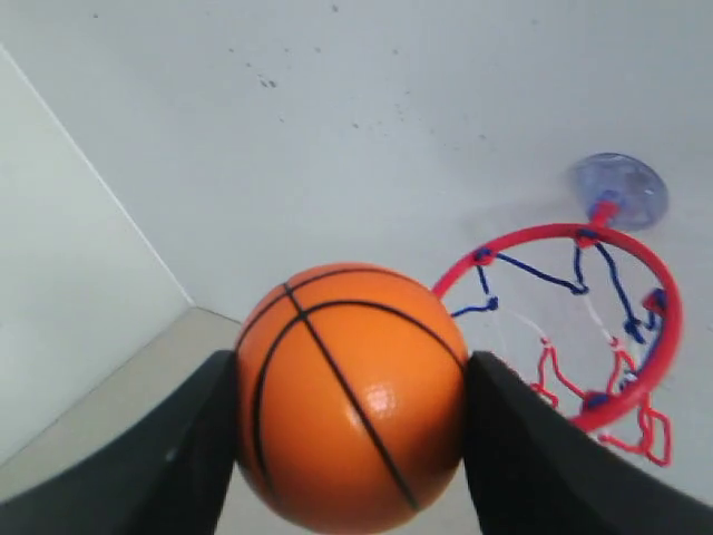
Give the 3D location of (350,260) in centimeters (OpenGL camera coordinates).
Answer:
(-0.4, -1.2, -45.4)

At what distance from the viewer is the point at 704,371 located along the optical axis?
0.902 feet

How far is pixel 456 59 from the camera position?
26.1 centimetres

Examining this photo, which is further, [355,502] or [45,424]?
[45,424]

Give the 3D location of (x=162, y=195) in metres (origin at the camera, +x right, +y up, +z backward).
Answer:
(-0.235, 0.061, -0.673)

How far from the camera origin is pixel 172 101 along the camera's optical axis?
0.492 meters

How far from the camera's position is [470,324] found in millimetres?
391

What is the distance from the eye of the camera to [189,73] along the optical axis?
17.22 inches

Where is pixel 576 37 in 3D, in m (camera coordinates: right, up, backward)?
(0.087, 0.082, -0.217)

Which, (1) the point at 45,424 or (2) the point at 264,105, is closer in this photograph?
(2) the point at 264,105

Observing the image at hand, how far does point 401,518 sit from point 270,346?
0.136 ft

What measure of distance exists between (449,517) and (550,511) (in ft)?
1.268

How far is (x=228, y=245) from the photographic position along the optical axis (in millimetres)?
630

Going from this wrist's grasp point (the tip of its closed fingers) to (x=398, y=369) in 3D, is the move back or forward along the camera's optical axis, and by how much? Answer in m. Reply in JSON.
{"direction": "back", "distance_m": 0.019}

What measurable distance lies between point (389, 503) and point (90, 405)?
0.838m

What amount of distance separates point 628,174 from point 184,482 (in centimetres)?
22.0

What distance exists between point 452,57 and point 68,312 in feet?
2.392

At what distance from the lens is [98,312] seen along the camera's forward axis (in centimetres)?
82.5

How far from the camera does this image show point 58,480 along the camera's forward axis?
0.230 ft

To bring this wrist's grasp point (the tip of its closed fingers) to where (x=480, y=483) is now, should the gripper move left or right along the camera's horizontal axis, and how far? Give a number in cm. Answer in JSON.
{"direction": "right", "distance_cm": 2.4}

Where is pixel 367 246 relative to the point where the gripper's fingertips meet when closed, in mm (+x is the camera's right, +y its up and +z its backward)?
(10, 31, -302)

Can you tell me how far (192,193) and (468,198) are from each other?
377mm

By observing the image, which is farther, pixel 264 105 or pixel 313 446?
pixel 264 105

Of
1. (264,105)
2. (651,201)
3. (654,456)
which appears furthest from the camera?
(264,105)

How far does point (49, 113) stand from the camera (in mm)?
754

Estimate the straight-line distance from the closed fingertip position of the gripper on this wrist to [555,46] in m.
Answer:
0.174

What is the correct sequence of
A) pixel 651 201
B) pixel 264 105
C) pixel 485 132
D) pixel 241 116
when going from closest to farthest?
pixel 651 201, pixel 485 132, pixel 264 105, pixel 241 116
